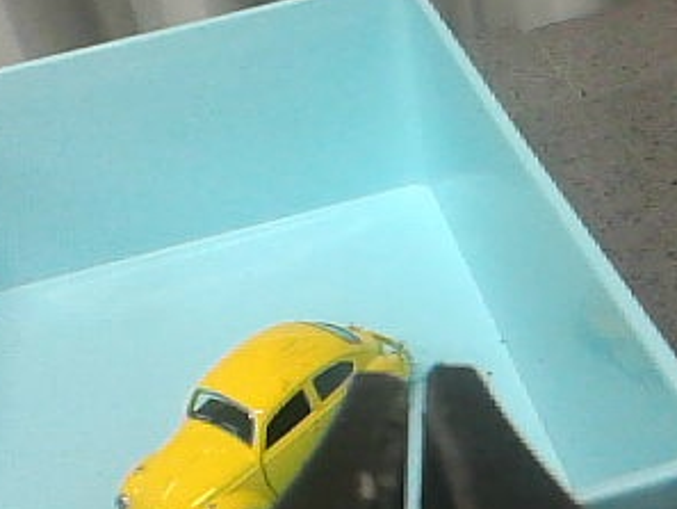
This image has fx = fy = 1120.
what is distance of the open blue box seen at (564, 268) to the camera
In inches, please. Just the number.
12.0
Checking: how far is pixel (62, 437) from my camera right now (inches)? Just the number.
16.8
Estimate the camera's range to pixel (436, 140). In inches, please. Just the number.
18.6
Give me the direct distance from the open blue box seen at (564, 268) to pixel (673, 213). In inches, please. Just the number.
7.7
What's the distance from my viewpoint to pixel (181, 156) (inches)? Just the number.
19.9
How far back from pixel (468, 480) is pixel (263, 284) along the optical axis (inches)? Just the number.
15.6
